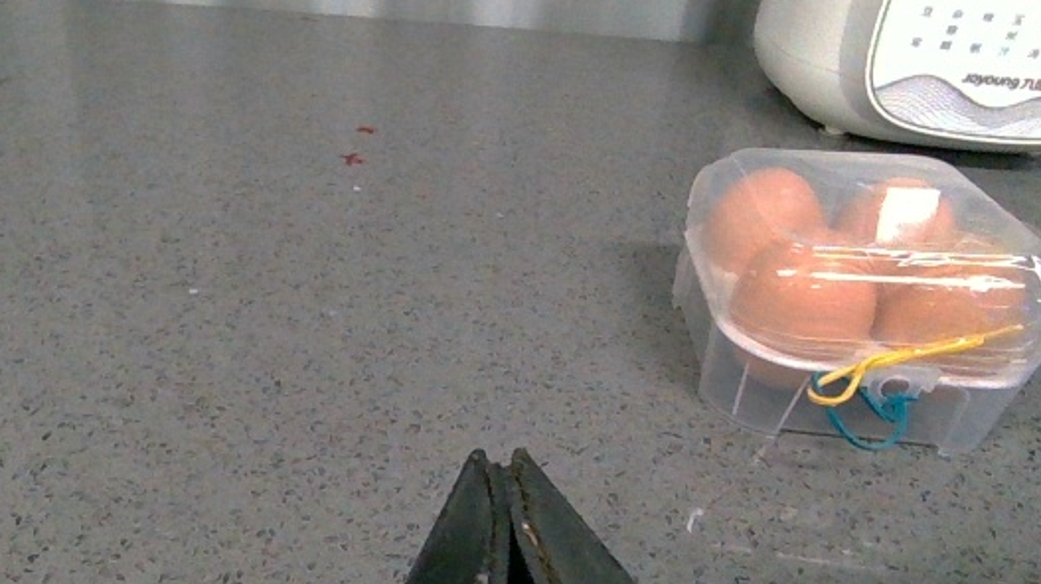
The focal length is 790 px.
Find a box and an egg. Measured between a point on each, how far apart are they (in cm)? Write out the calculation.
Box: pixel (872, 267), depth ≈ 23.4 cm
Egg: pixel (769, 204), depth ≈ 27.7 cm
Difference across the image ≈ 2.7 cm
Depth difference = 27.7 - 23.4 = 4.3 cm
Distance = √(difference across the image² + depth difference²) = √(2.7² + 4.3²) = 5.1 cm
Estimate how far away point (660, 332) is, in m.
0.309
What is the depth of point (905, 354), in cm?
23.6
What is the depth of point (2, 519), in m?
0.214
